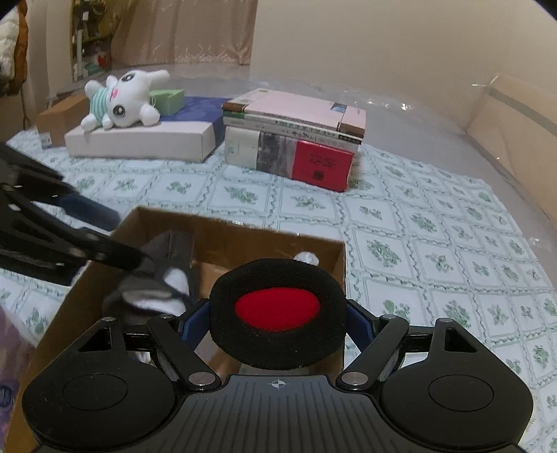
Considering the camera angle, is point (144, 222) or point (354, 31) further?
point (354, 31)

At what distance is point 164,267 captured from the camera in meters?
0.193

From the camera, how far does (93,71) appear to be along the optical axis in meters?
1.305

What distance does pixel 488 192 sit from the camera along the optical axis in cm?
55.6

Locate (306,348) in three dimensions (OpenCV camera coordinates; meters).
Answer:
(0.014, 0.054, 0.122)

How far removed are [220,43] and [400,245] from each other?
1.996 meters

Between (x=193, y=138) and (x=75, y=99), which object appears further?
(x=75, y=99)

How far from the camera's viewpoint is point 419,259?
326 mm

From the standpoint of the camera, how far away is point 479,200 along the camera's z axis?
508 millimetres

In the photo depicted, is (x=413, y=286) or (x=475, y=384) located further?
(x=413, y=286)

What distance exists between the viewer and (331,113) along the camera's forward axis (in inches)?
16.01

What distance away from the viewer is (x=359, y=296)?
271 millimetres

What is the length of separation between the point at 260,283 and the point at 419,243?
0.305 meters

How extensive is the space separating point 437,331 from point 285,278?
0.278 ft

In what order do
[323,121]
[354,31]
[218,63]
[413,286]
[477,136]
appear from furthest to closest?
[218,63] > [477,136] > [354,31] > [323,121] > [413,286]

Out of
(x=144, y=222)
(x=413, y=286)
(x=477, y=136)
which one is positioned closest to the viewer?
(x=144, y=222)

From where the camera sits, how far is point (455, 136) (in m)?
0.948

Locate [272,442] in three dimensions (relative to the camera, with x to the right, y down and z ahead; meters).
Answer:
(-0.001, 0.037, 0.038)

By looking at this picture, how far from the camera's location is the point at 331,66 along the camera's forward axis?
3.299ft

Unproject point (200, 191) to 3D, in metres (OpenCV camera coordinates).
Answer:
(-0.115, -0.074, 0.372)

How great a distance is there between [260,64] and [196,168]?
94.2 centimetres

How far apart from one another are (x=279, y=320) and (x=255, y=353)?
0.022m

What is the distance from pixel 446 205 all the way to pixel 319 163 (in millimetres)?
287
